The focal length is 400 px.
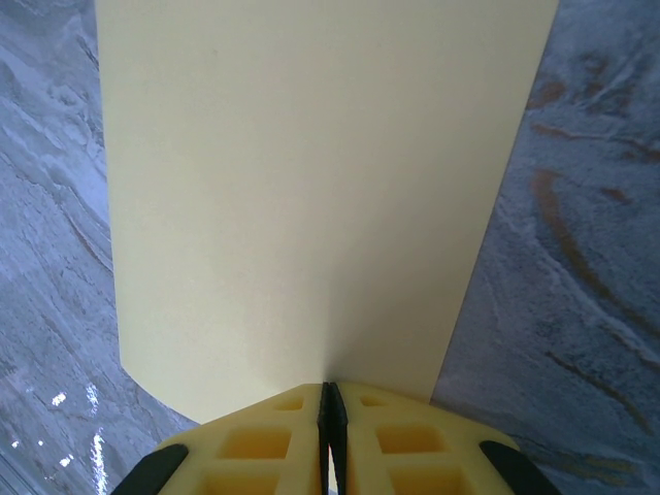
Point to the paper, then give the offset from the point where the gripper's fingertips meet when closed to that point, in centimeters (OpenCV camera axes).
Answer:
(309, 187), offset (-0.5, -4.7, -1.4)

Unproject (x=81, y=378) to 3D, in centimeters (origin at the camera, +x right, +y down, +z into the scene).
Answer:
(-10.1, 5.3, 16.1)

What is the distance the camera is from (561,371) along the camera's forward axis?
65 mm

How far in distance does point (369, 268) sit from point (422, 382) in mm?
25

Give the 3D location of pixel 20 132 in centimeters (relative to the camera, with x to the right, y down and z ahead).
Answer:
(-10.0, -3.7, 12.8)

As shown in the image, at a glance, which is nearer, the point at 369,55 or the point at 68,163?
the point at 369,55

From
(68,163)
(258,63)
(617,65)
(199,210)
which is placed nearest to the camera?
(617,65)

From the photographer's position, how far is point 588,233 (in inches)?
2.27

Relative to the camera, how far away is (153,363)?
0.426 feet

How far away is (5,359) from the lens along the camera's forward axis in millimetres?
201

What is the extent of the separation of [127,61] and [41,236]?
8.3 cm

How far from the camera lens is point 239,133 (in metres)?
0.084

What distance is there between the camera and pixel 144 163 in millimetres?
102

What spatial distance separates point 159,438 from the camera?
0.144 metres

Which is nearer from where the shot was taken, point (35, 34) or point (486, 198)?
point (486, 198)

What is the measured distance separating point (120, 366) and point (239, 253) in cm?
8.3

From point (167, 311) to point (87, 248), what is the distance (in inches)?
1.51

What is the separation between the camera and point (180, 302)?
0.112m
